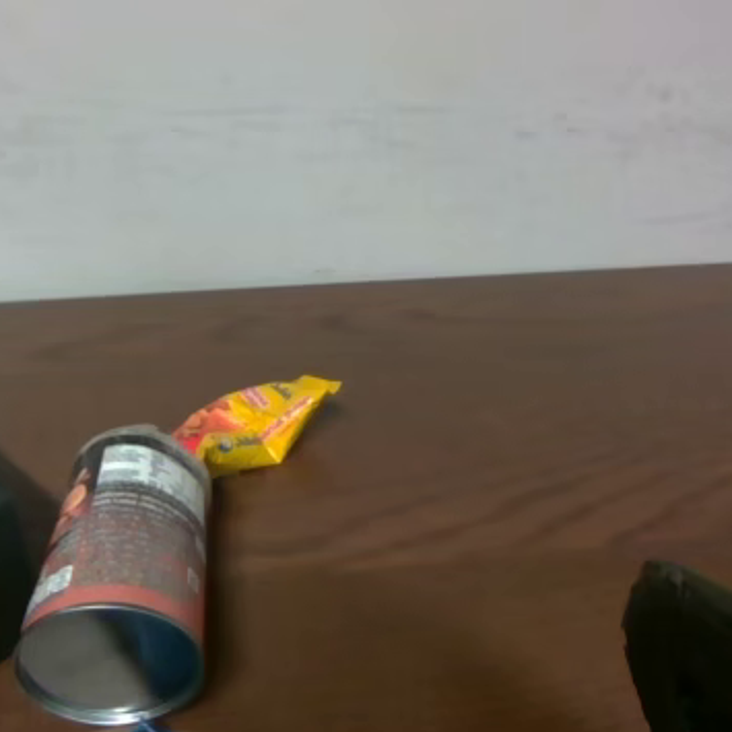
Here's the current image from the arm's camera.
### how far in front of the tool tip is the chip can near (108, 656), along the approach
about 98 millimeters

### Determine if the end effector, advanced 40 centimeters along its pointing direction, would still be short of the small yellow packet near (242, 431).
no

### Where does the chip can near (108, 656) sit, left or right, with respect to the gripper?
left

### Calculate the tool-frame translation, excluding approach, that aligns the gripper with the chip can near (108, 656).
66 millimeters left, 117 millimeters down

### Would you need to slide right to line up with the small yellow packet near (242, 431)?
no

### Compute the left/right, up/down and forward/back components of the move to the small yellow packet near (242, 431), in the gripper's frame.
32 millimeters left, 117 millimeters down, 255 millimeters forward

